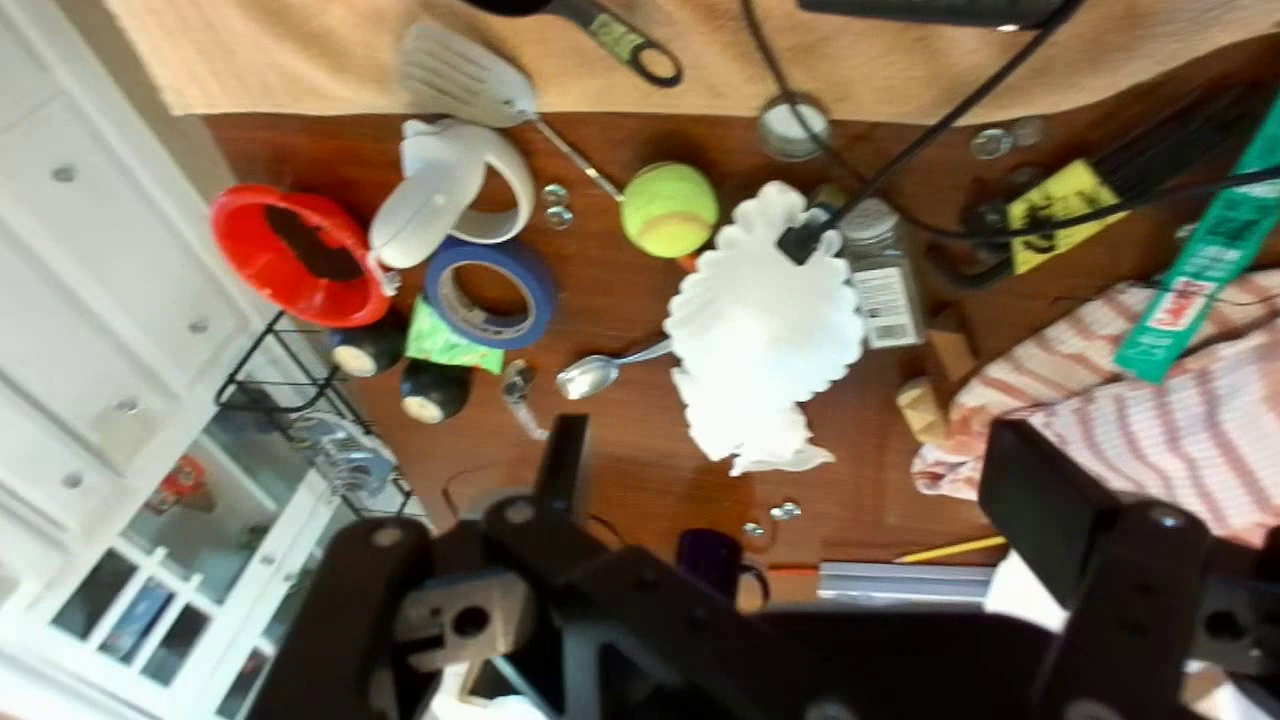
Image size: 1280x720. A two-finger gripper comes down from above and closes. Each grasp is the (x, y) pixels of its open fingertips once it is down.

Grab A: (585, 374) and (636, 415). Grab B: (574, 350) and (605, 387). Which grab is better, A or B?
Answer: B

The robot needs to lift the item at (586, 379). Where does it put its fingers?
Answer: [[565, 347], [619, 390]]

